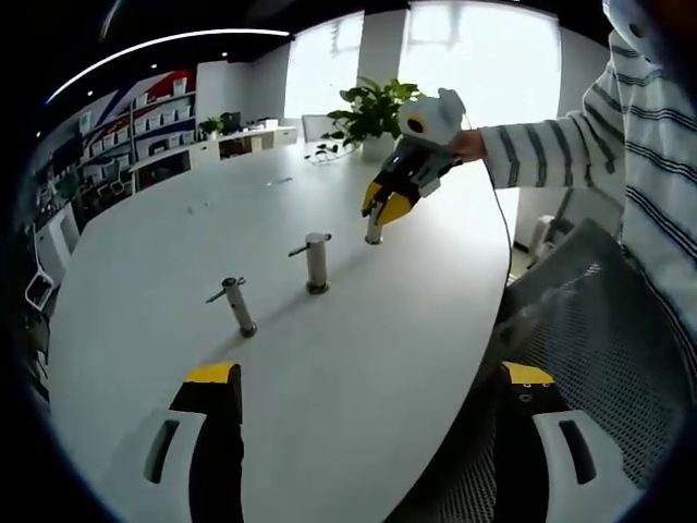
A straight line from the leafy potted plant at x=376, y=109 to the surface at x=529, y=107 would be 1.88 meters long.
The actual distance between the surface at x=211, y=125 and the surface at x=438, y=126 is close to 3.32 meters.
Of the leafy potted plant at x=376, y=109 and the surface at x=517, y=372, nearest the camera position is the surface at x=517, y=372.
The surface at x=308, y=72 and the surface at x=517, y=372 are 4.25 meters apart.
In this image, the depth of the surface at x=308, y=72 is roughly 2.69 meters.
